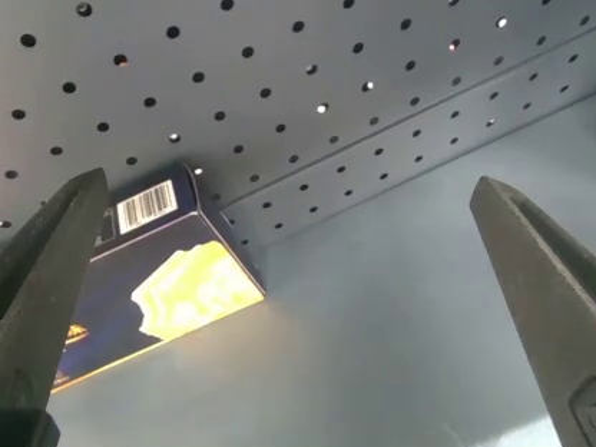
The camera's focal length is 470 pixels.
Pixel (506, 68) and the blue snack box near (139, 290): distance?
229 mm
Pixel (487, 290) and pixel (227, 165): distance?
158 mm
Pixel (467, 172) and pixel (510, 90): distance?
54 mm
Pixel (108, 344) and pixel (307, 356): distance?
115 mm
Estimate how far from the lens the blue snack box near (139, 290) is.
231 mm
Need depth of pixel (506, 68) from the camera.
264 mm
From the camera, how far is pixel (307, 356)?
268 mm
